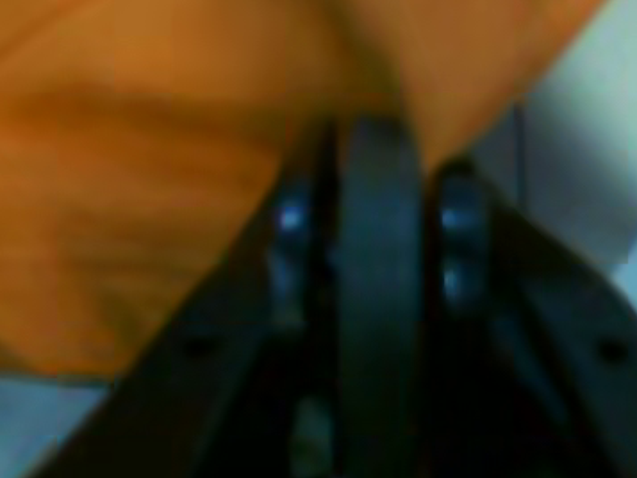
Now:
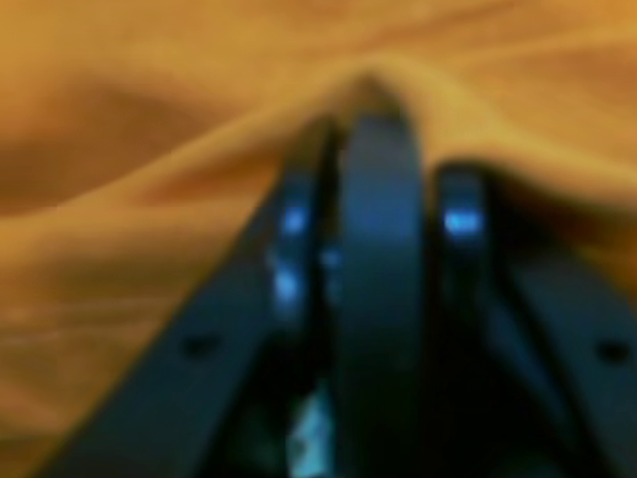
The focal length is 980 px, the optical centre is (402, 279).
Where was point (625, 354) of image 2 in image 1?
on the gripper
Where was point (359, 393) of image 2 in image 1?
on the gripper
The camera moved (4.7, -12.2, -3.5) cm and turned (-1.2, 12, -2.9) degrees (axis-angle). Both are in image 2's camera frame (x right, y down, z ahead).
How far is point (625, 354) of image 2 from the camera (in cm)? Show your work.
Match in image 1: it moves with the camera, so can't triangulate
Depth ≈ 8.5 cm
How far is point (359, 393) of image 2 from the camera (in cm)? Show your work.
Match in image 1: it moves with the camera, so can't triangulate
Depth ≈ 9.3 cm
